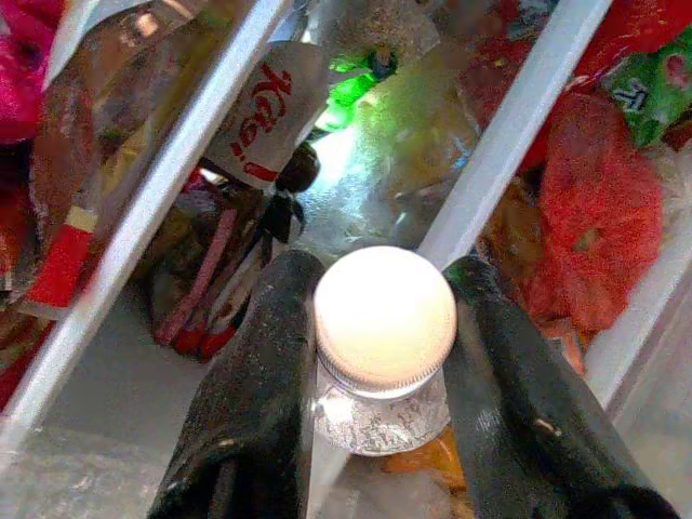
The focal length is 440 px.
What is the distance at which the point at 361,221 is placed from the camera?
484 mm

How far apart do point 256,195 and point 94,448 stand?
0.336 metres

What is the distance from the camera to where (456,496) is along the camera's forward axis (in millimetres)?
381

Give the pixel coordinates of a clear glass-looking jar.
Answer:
[381, 406]

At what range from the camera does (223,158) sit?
0.472 meters

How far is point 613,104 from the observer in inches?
13.73

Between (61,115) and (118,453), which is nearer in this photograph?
(61,115)

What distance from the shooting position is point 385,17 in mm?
460

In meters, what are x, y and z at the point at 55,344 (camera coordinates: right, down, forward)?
(-0.126, 0.037, 0.189)

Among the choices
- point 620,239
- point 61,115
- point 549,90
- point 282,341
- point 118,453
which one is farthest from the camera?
point 620,239

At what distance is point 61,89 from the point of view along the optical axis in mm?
153

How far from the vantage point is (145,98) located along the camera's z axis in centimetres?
16.9

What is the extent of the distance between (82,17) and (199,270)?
1.177 feet

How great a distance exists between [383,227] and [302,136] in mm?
133

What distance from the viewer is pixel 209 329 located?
0.476m

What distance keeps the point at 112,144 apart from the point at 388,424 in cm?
14.3

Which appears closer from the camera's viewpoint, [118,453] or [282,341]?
[282,341]

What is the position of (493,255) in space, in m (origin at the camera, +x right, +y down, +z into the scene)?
(0.136, -0.002, 0.419)
